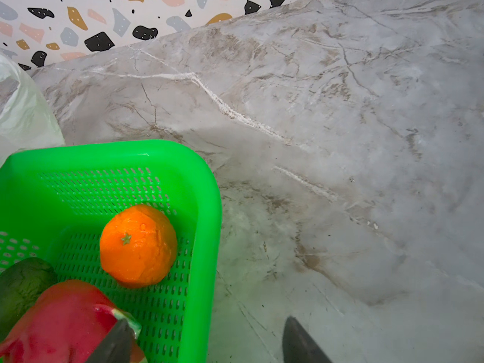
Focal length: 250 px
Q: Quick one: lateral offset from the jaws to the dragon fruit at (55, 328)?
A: Left 9.8 centimetres
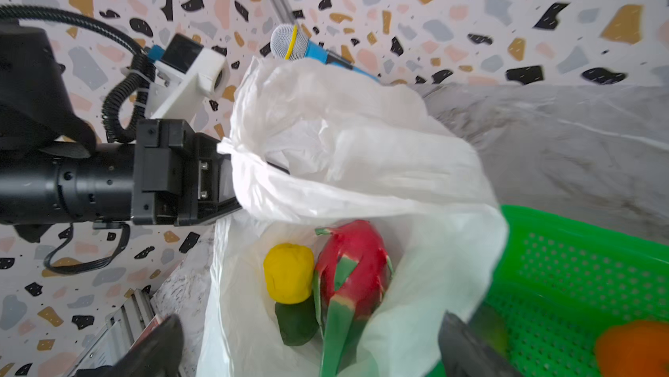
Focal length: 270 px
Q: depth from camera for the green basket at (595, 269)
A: 23.8 centimetres
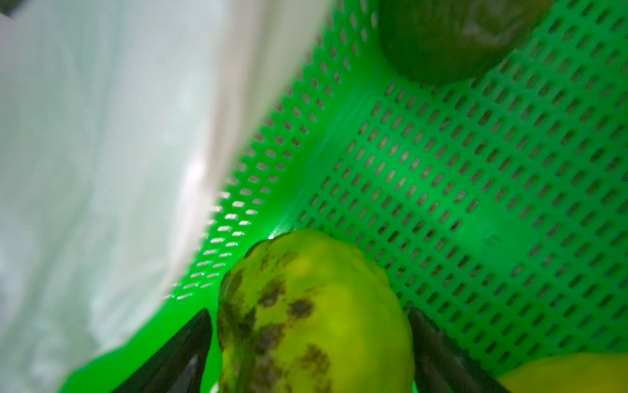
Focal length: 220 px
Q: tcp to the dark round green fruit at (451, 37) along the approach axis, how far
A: 3.4 centimetres
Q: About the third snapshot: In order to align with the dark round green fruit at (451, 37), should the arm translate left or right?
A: Right
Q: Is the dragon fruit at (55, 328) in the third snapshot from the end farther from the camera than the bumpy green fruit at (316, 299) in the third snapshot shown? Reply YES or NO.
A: YES
